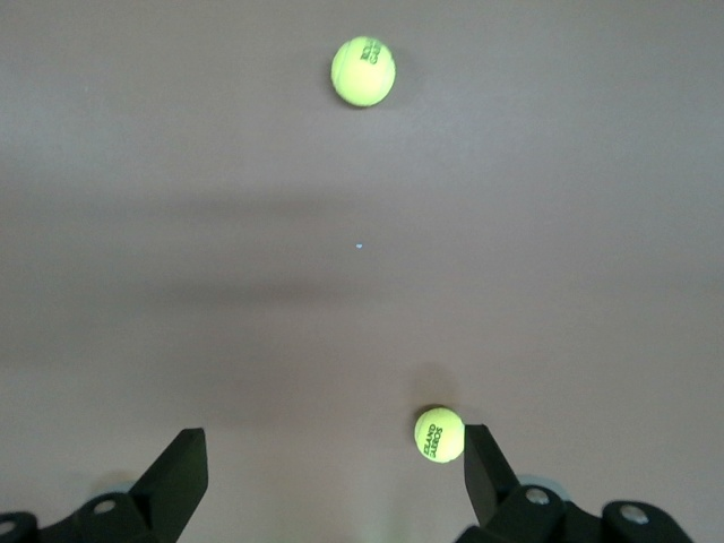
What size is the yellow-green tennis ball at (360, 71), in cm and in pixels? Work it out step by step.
Physical size ≈ 6.7 cm
Endpoints: (332, 71), (395, 71)
Size in pixels = 395 - 332 = 63 px
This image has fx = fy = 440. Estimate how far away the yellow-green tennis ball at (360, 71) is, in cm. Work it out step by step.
Distance = focal length · physical size / size in pixels = 440 · 6.7 / 63 = 46.8 cm
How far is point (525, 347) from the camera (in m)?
0.59
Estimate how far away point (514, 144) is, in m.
0.53
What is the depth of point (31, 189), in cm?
53.0
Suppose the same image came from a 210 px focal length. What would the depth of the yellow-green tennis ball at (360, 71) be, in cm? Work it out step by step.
Distance = focal length · physical size / size in pixels = 210 · 6.7 / 63 = 22.3 cm
